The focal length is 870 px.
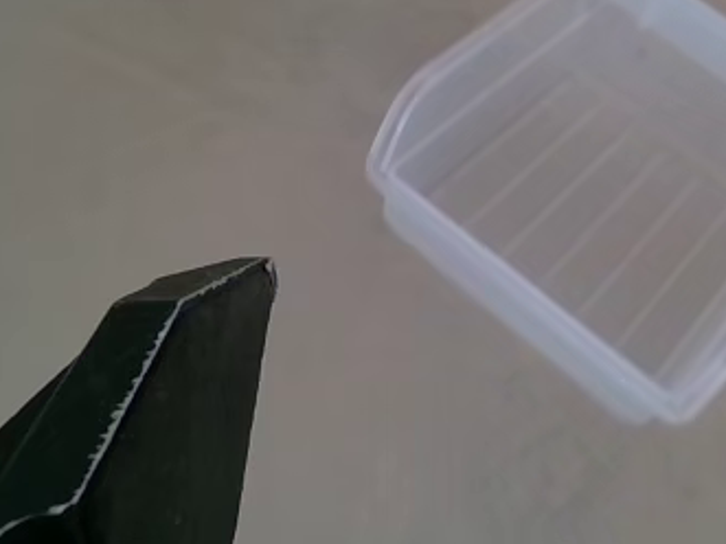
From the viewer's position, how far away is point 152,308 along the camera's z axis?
0.080 metres

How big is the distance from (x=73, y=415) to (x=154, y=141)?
0.726 feet

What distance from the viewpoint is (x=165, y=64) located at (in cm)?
29.6

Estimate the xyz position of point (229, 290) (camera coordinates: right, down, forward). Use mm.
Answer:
(-14, 2, 93)

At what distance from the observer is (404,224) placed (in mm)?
274

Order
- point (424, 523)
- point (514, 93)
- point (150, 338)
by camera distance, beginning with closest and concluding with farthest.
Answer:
point (150, 338), point (424, 523), point (514, 93)

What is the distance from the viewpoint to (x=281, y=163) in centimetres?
28.1

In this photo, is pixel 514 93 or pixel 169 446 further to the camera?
pixel 514 93

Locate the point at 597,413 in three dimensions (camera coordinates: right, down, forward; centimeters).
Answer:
(6.9, 4.1, 25.1)

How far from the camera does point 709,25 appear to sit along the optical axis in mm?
322

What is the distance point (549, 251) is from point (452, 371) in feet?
0.177

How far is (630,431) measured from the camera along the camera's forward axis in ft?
0.814

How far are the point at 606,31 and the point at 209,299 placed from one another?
0.285 metres

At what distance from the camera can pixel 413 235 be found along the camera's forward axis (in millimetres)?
273

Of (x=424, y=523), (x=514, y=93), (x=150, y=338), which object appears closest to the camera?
(x=150, y=338)

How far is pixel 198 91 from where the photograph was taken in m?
0.292

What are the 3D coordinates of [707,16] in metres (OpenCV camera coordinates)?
(0.135, -0.100, 0.321)

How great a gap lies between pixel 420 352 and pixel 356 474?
0.041 metres

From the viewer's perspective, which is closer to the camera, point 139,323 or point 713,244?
point 139,323

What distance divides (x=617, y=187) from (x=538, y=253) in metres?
0.044

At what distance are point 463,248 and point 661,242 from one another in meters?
0.073

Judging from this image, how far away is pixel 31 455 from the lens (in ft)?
0.218
